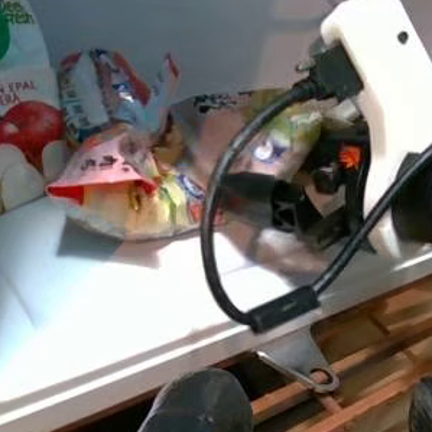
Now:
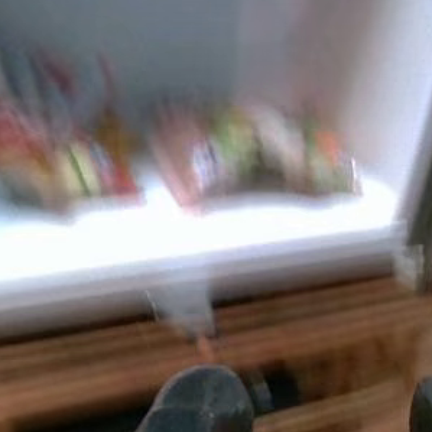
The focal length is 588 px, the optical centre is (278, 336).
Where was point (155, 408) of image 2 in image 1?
on the gripper
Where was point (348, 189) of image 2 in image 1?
hidden
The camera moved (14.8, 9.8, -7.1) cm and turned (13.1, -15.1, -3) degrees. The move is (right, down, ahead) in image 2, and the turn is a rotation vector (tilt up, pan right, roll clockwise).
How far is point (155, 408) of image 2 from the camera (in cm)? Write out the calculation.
In image 1: it moves with the camera, so can't triangulate
Estimated depth ≈ 8.2 cm
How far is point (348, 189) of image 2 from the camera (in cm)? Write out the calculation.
In image 1: hidden, so can't triangulate
Estimated depth ≈ 45.7 cm
